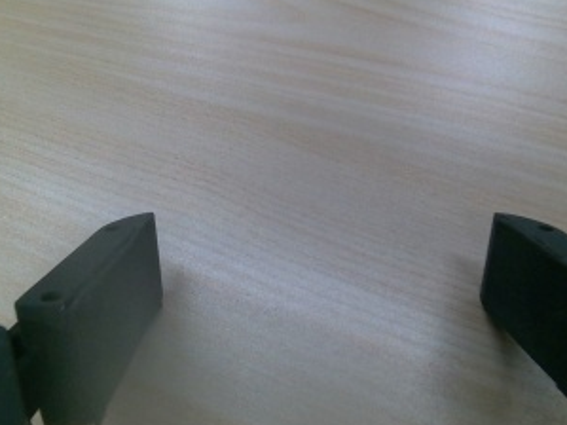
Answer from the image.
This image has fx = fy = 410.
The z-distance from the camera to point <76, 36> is 148 mm.
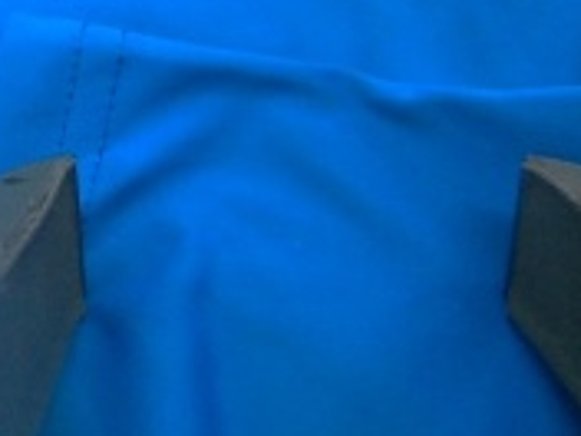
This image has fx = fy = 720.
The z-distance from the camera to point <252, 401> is 89 mm.
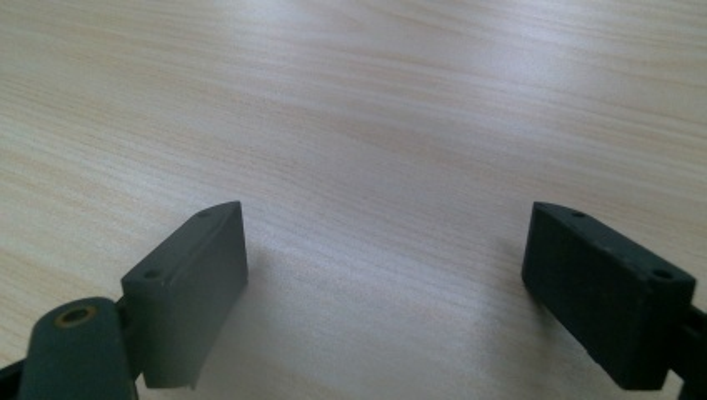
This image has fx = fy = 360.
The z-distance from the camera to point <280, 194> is 116 mm.
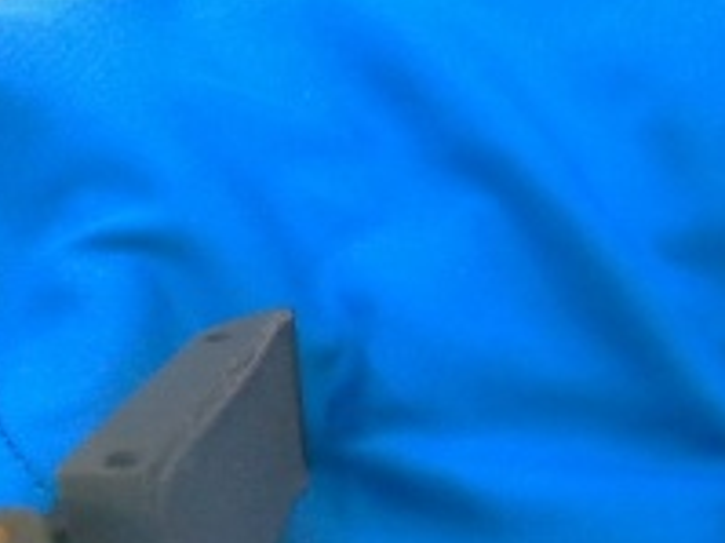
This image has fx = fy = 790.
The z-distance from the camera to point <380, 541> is 89 mm.
